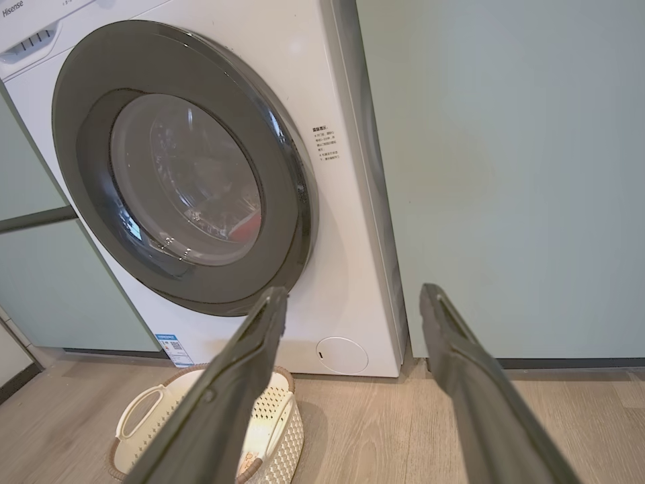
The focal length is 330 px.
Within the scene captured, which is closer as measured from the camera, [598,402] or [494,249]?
[494,249]

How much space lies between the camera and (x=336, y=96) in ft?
1.43

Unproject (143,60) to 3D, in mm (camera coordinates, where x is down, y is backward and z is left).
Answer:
(-261, -482, 257)

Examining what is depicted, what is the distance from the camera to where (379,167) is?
48.8 centimetres

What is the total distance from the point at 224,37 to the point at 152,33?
0.10 m

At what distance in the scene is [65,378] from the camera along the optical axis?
1.10m

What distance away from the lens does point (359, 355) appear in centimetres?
67.5

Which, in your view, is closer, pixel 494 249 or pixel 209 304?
pixel 494 249

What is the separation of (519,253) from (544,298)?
3.91 inches

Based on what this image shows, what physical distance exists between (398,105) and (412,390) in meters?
0.56

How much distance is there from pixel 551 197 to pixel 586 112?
113 mm

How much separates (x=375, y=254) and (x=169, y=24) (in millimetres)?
450

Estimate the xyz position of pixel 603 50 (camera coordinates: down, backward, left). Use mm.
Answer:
(-219, -334, -320)

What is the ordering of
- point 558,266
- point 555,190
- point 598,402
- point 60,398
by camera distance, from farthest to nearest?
point 60,398, point 598,402, point 558,266, point 555,190

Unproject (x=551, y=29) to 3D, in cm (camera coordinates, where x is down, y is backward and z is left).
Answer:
(-24.2, -34.0, -25.9)

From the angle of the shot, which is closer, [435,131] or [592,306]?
[435,131]

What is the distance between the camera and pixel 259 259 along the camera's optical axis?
0.58 metres

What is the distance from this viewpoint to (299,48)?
42.2 centimetres

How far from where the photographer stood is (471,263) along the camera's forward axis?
1.658 feet

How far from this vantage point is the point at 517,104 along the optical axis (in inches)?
15.15

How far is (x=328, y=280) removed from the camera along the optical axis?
0.60 metres

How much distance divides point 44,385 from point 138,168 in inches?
37.32

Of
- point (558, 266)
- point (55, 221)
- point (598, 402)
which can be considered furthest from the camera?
point (55, 221)
